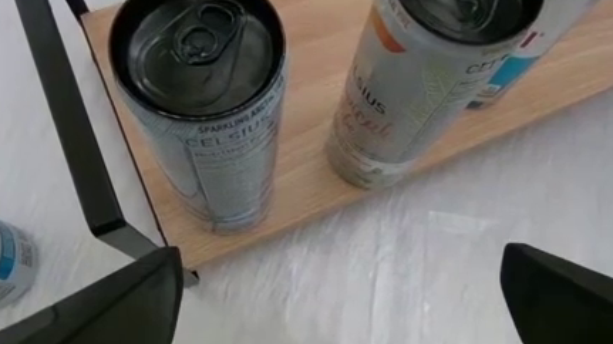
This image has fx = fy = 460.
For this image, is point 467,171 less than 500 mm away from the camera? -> Yep.
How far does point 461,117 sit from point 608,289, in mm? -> 245 mm
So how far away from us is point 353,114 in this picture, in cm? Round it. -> Around 24 cm.
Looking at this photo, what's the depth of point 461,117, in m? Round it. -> I'd estimate 0.32 m.
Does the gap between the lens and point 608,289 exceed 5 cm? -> Yep.
